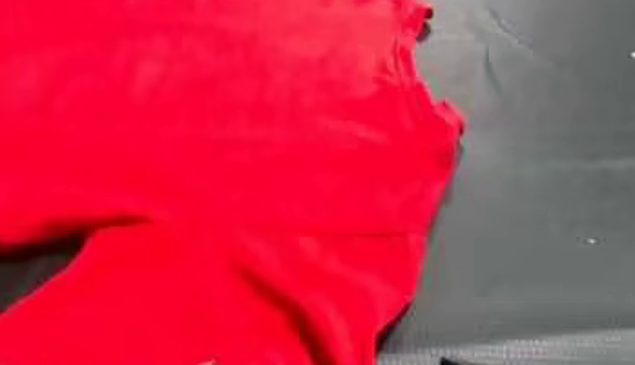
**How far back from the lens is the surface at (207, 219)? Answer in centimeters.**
Approx. 29.0 cm.

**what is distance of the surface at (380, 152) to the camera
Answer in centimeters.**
Approx. 33.5 cm.

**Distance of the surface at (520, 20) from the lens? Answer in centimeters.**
Approx. 48.9 cm.

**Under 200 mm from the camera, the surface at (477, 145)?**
No.

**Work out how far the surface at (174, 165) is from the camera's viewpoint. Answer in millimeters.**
Approx. 328 mm.

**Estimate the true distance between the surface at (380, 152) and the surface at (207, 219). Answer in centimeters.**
Approx. 10.5 cm.

